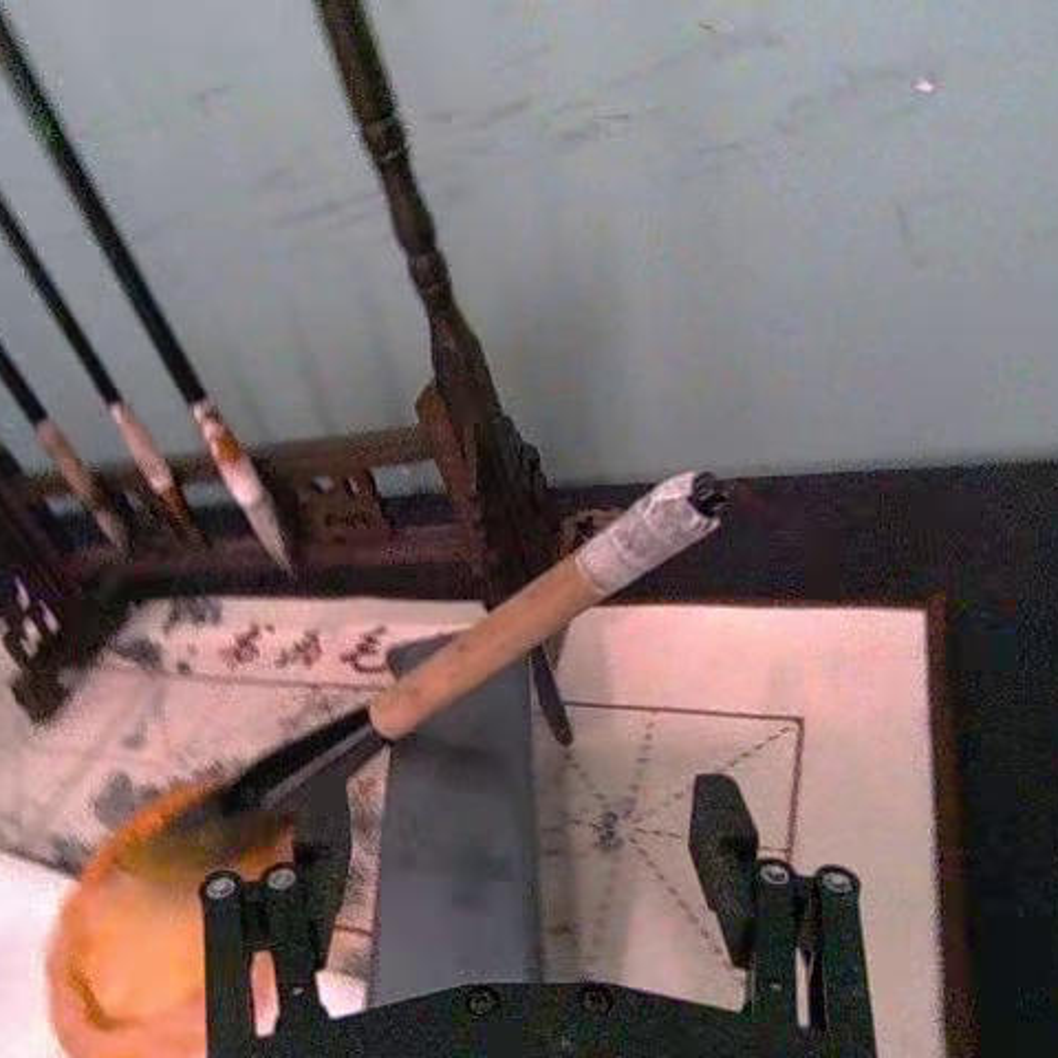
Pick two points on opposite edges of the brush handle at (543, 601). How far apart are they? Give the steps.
Physical size ≈ 1.3 cm
Opposite edges: (531, 583), (562, 629)
Size in pixels = √((562 − 531)² + (629 − 583)²) = 55 px
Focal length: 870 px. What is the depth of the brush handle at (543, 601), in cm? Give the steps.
Depth = focal length × physical size ÷ size in pixels = 870 × 1.3 ÷ 55 = 20.6 cm
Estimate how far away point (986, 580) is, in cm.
31.4
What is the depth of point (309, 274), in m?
0.423
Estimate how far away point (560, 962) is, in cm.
25.3
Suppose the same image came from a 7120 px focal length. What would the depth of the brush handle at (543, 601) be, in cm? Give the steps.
Depth = focal length × physical size ÷ size in pixels = 7120 × 1.3 ÷ 55 = 168.3 cm
